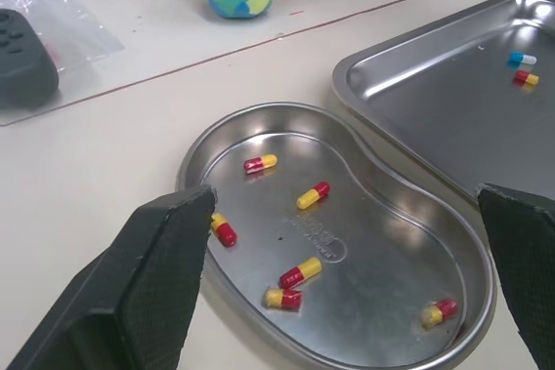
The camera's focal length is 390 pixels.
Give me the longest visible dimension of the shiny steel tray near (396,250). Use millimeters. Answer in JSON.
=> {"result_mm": 168}
